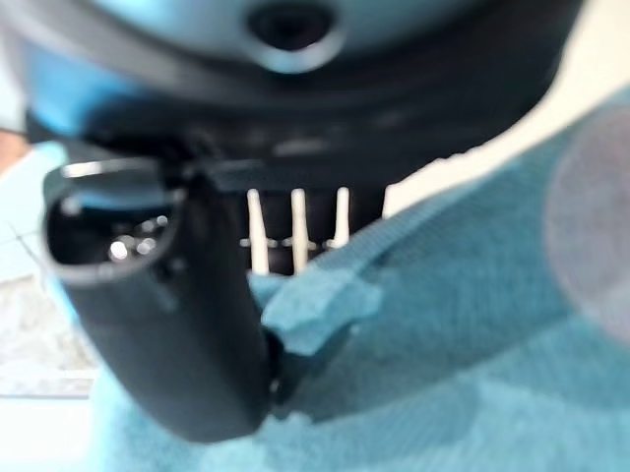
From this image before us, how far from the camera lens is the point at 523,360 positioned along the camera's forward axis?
8.8 centimetres

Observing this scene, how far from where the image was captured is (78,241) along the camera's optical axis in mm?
66

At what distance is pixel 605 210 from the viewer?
0.094 metres

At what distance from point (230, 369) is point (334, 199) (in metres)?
0.081

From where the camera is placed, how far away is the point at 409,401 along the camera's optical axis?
91mm

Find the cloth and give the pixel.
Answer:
[472, 375]

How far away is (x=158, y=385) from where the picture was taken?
78mm

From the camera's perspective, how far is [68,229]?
6.6cm

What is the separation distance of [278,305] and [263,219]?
58mm

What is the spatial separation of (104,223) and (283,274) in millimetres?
96

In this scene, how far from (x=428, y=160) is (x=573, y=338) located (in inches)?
2.86

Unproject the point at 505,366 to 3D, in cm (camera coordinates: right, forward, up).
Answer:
(5.7, 8.8, -3.6)

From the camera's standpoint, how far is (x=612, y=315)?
0.085 metres

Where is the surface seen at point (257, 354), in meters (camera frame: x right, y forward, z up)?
(-0.017, 0.088, -0.032)

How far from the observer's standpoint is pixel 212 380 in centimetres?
8.0

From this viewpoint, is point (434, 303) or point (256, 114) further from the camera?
point (434, 303)

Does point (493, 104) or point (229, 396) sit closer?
point (493, 104)

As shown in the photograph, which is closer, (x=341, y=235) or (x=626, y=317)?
(x=626, y=317)
